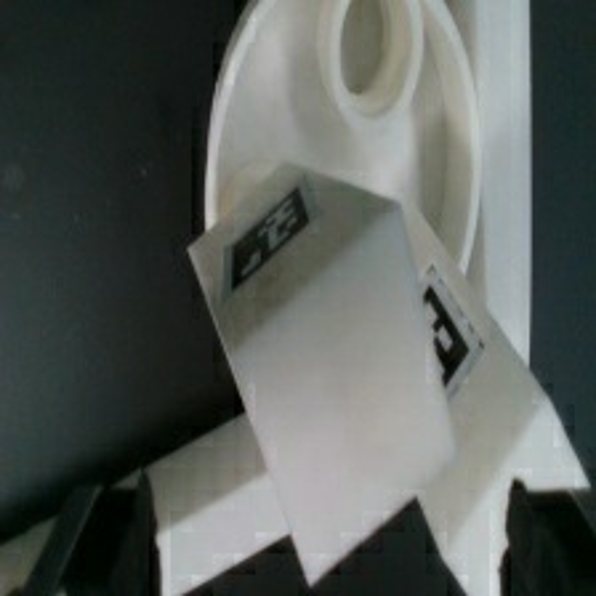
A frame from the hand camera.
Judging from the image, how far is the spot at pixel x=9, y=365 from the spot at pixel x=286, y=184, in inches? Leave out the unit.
5.1
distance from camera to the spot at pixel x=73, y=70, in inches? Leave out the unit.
6.0
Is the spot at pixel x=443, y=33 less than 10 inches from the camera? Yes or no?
Yes.
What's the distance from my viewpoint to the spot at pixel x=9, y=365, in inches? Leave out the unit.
6.7
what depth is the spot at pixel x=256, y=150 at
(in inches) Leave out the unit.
6.4
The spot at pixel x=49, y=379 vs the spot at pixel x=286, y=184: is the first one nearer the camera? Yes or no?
No.
